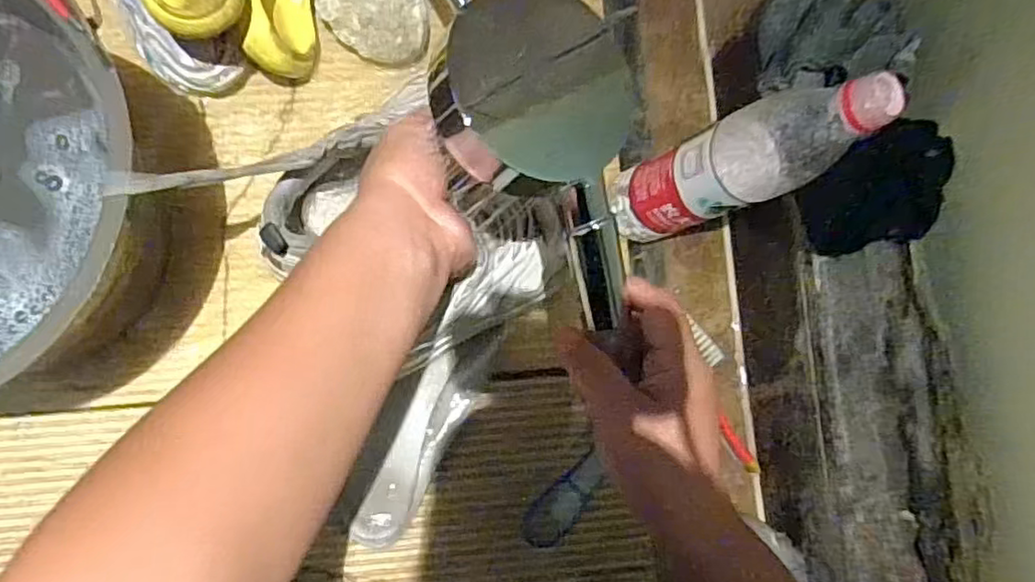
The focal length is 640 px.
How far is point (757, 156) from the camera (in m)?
0.413
